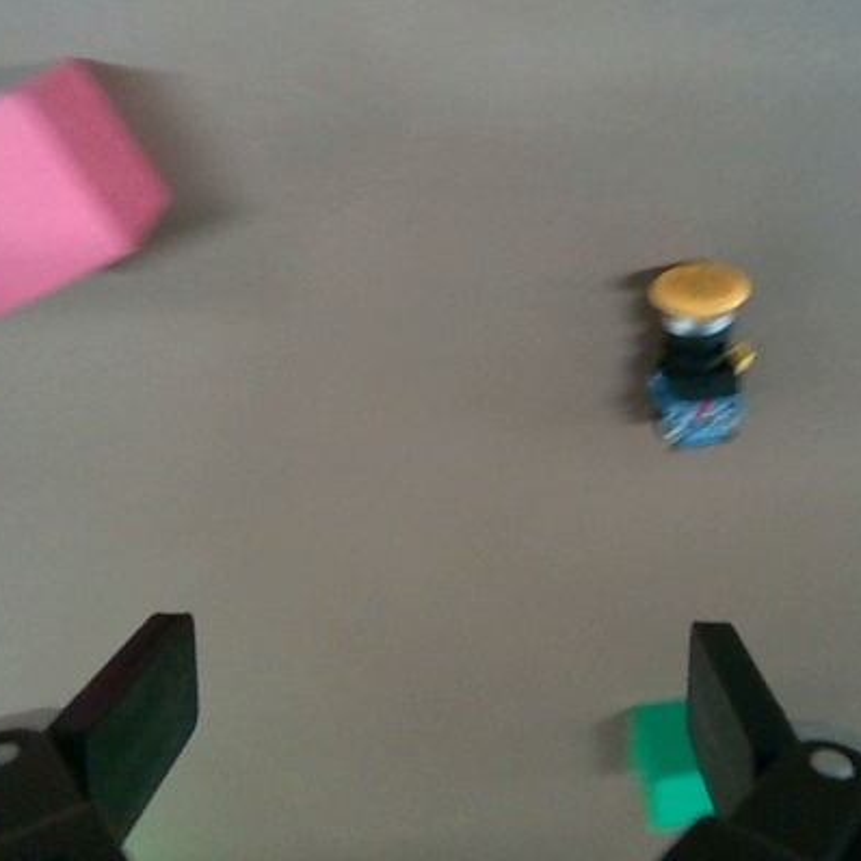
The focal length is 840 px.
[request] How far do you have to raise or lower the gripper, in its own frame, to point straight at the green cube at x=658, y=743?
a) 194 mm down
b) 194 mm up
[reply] a) 194 mm down
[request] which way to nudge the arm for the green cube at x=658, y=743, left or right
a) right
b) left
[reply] a) right
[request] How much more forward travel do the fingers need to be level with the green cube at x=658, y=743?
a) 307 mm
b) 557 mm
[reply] a) 307 mm
